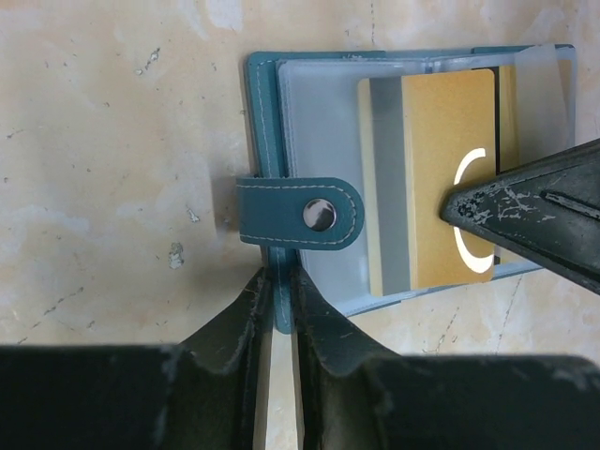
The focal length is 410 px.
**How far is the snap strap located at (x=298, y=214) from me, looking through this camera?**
Looks like 123 mm.

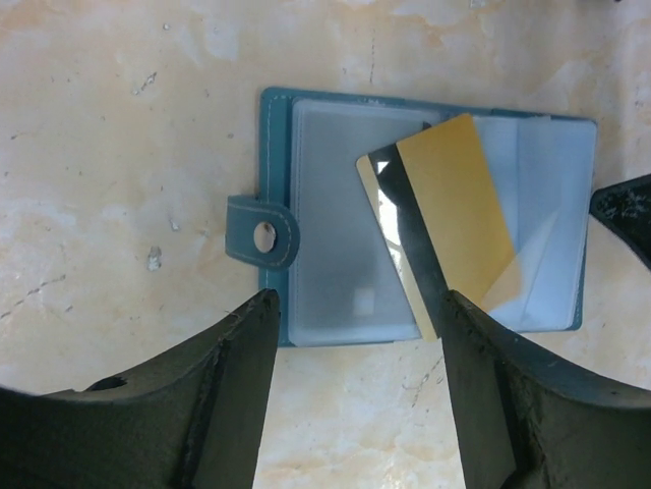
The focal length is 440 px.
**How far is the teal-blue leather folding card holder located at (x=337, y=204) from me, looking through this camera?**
Looks like 173 mm.

